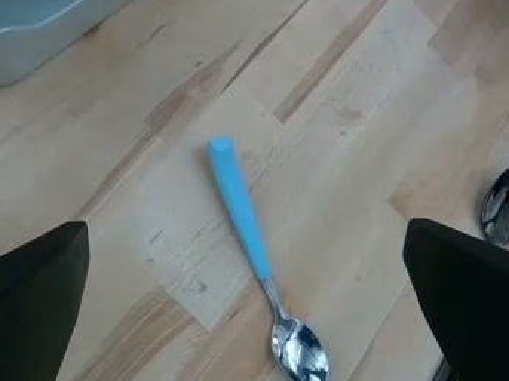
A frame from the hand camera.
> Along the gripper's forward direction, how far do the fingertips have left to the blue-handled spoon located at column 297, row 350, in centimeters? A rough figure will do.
13 cm in the pointing direction.
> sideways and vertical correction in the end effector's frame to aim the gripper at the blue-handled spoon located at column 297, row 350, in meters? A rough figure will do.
You'd move 0.04 m right and 0.15 m down.
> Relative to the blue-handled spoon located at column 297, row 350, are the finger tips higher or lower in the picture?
The finger tips are higher in the picture.
